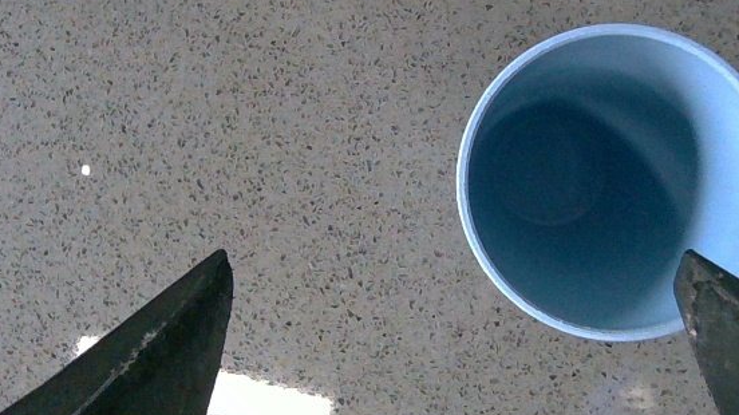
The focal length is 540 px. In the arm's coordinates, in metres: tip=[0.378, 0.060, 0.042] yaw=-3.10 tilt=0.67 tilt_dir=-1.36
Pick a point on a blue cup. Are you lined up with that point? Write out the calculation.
Blue cup: at (619, 149)
Where the gripper would land if lowered straight down: (451, 248)
Gap right in the picture ≈ 0.072 m
Gap up in the picture ≈ 0.043 m
Picture right, in the arm's axes = (cos(yaw), sin(yaw)) = (cos(-3.10), sin(-3.10)) = (-0.999, -0.042)
Picture up, in the arm's axes = (-sin(yaw), cos(yaw)) = (0.042, -0.999)
Move = gap right * picture right + gap up * picture up = 0.072 * (-0.999, -0.042) + 0.043 * (0.042, -0.999) = (-0.070, -0.046) m
Target = tip + move = (0.378, 0.060) + (-0.070, -0.046) = (0.308, 0.014) m
Distance to move = sqrt((-0.070)^2 + (-0.046)^2) = 0.084 m
Lined up (within 0.02 m)? 0.084 >= 0.02, so no
